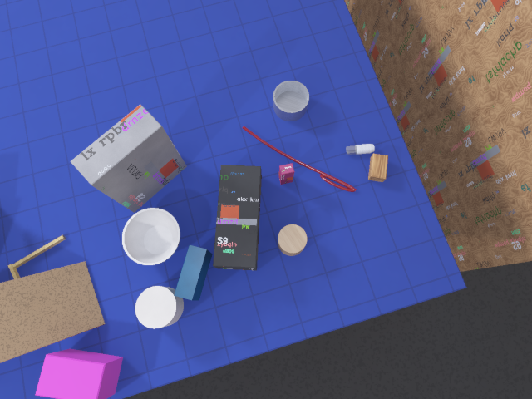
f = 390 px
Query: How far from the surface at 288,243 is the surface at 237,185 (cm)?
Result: 10.9
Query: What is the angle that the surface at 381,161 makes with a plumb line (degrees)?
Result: 90
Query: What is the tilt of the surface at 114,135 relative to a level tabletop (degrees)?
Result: 0
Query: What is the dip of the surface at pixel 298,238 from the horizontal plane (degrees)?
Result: 0
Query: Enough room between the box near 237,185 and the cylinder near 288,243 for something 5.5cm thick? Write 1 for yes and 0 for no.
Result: 0
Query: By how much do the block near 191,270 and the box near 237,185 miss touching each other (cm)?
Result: 0.9
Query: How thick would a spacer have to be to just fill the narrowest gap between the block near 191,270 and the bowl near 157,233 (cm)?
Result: 1.9
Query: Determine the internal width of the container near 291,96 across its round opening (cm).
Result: 5.1
